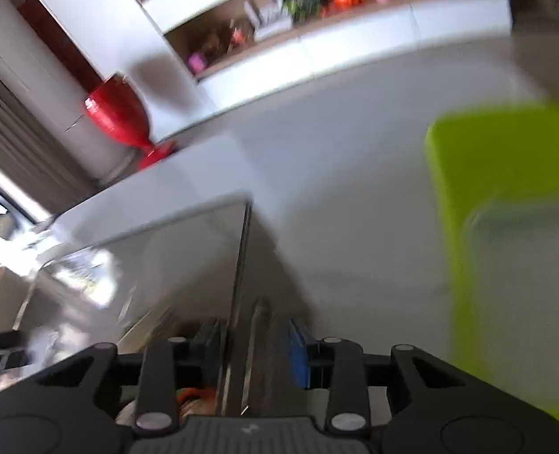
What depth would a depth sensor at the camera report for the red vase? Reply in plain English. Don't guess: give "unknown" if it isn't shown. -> Looks like 1.54 metres.
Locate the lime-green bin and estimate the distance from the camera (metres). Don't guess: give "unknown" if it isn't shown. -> (516, 214), 0.25 metres
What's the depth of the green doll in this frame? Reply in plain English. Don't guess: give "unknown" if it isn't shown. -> unknown
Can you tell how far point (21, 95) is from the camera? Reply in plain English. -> Roughly 1.55 metres.
